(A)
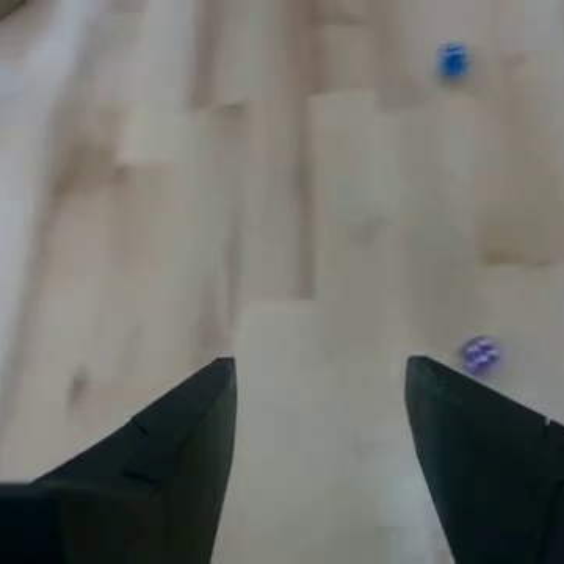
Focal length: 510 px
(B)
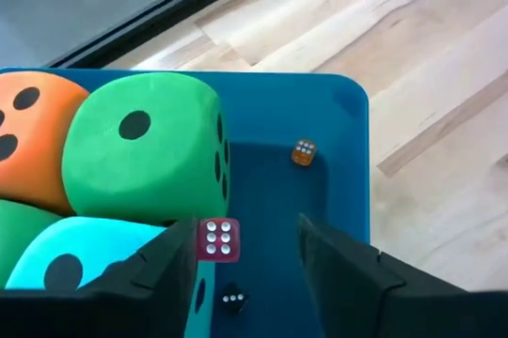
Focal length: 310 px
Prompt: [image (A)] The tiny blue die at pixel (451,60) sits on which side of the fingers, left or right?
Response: right

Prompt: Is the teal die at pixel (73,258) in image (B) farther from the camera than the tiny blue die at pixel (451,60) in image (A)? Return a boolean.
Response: false

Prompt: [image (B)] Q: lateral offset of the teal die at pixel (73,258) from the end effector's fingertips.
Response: 7.2 cm to the left

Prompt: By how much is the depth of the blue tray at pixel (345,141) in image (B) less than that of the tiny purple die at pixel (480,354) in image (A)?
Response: 4.9 cm

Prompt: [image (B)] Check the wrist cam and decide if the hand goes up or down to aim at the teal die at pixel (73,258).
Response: down

